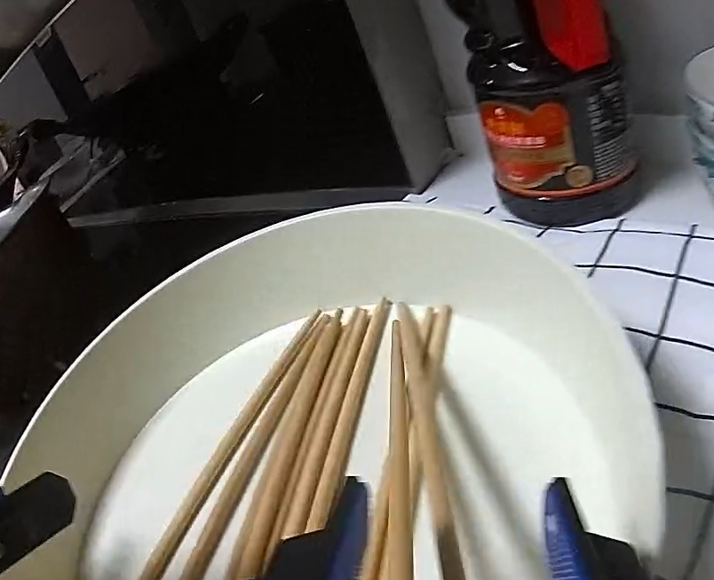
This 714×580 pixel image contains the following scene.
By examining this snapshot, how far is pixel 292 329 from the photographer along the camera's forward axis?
1.005ft

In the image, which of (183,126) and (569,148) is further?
(183,126)

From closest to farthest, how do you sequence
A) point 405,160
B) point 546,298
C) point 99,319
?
point 546,298
point 99,319
point 405,160

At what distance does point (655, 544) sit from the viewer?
0.10 metres

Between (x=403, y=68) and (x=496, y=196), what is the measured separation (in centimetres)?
12.2

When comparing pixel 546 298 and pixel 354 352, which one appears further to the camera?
pixel 354 352

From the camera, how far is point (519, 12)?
26.7cm

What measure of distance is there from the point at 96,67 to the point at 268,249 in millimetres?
438

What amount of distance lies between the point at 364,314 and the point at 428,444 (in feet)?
0.31

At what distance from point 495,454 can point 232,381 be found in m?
0.16

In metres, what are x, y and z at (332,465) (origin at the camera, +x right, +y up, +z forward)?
(-0.011, -0.073, 0.221)

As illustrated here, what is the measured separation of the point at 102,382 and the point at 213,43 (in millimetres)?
297

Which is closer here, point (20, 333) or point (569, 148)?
point (569, 148)

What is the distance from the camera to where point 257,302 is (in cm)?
30.3

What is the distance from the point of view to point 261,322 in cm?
31.0

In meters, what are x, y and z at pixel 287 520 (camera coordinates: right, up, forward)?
(-0.031, -0.091, 0.206)

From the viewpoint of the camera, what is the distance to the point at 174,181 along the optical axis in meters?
0.61

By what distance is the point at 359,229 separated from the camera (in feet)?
0.88

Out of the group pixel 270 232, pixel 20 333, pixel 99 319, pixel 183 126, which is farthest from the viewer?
pixel 183 126

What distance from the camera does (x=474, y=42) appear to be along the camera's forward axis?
0.969 ft

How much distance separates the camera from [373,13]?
357mm

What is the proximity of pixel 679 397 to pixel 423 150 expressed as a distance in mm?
285

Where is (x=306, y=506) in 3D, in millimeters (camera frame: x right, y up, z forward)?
(-22, -86, 208)
